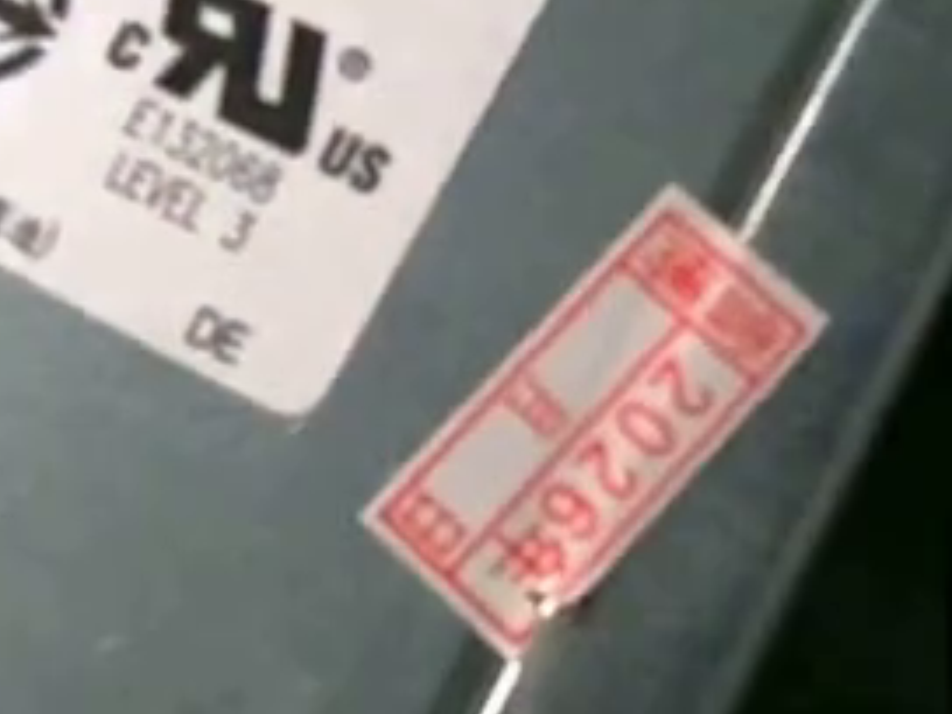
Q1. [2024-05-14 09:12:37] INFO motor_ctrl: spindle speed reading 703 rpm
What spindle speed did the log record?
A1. 703 rpm

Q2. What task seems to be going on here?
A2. Possibly inspecting labelled equipment

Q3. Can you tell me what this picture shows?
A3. It is a blurry close-up of a grey surface with a white printed label and a red-and-white dated sticker placed across a seam.

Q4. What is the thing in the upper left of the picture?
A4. It is a white label printed with dark text and certification-style marks.

